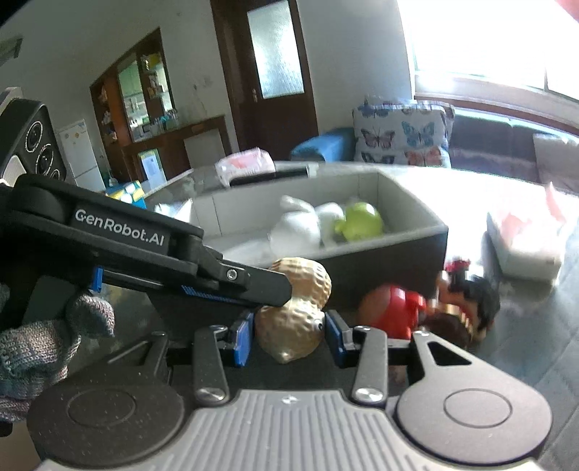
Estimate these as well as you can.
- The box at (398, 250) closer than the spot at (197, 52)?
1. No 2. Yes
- 2
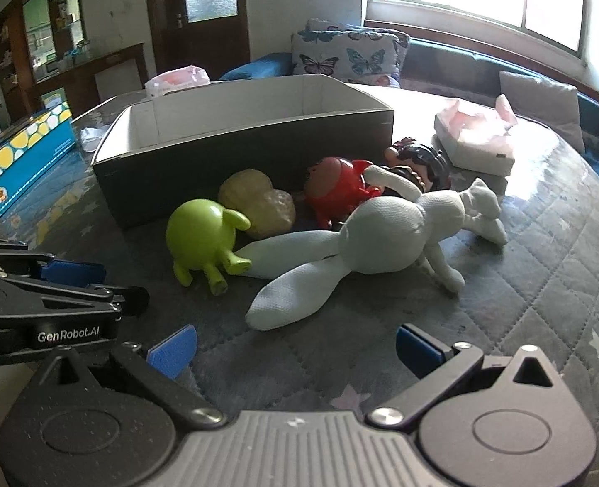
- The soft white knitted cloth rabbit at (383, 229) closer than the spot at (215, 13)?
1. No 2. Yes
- 2
